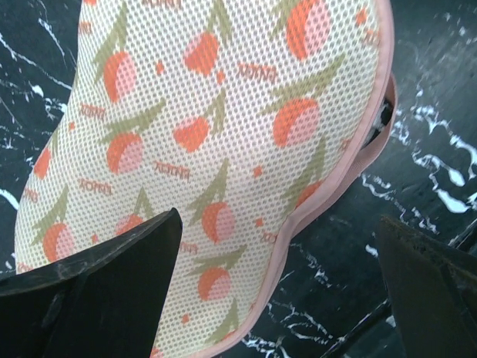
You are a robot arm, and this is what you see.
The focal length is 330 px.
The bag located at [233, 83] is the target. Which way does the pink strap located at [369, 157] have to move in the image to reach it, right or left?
Left
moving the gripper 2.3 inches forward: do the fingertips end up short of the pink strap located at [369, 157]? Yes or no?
Yes
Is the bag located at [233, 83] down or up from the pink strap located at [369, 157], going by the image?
Up
